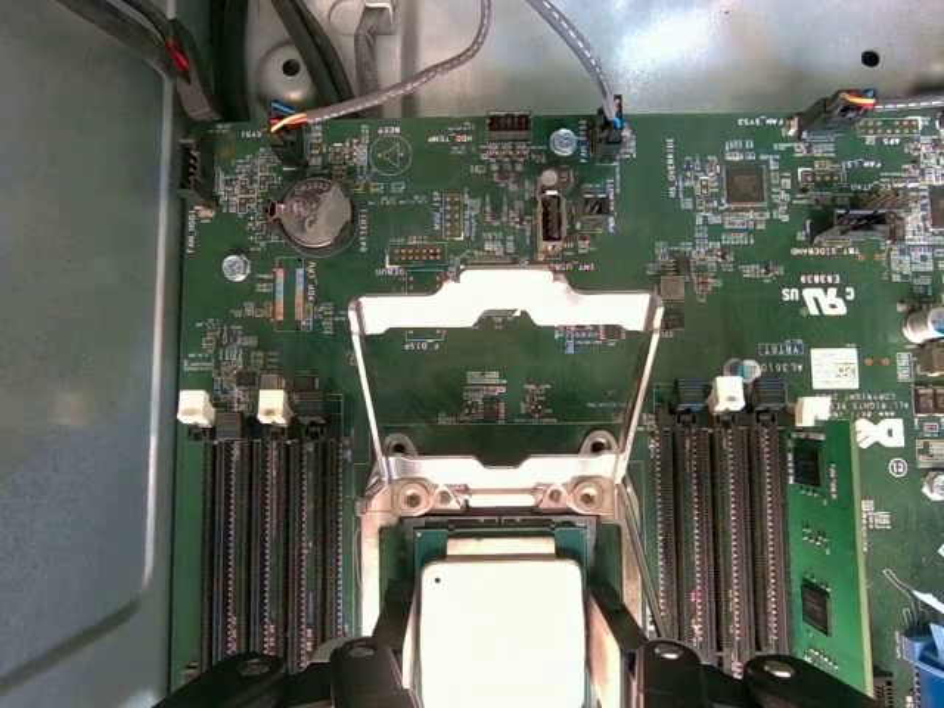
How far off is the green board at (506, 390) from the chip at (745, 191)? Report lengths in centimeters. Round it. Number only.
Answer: 9
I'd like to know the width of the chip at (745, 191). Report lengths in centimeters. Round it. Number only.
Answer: 1
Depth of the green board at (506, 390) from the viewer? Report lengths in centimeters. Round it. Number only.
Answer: 16
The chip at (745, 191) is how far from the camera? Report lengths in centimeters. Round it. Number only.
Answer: 17
